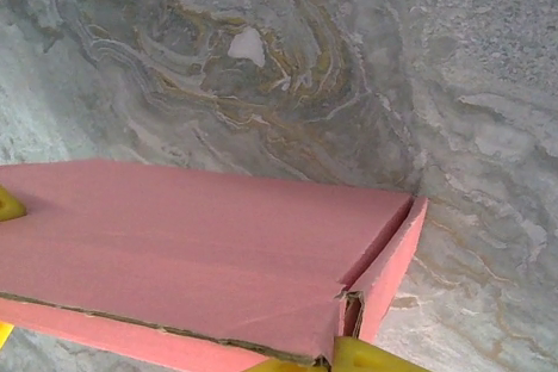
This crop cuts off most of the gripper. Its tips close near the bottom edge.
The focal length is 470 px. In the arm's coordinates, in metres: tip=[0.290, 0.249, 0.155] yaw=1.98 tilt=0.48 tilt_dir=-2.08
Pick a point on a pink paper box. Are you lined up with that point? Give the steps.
Pink paper box: at (200, 272)
Where the gripper would land: (408, 250)
Gap right in the image ~ -0.037 m
Gap up in the image ~ 0.014 m, ignoring height (the point only appears below the landing spot because of the viewpoint)
Image right, in the arm's axes = (cos(yaw), sin(yaw)) = (cos(1.98), sin(1.98)) = (-0.398, 0.917)
Image up, in the arm's axes = (-sin(yaw), cos(yaw)) = (-0.917, -0.398)
Move = gap right * image right + gap up * image up = -0.037 * (-0.398, 0.917) + 0.014 * (-0.917, -0.398) = (0.002, -0.040) m
Goal = tip + move = (0.290, 0.249) + (0.002, -0.040) = (0.292, 0.209) m
Length of the move = sqrt(0.002**2 + (-0.040)**2) = 0.040 m
Lined up (within 0.02 m)? 0.040 >= 0.02, so no
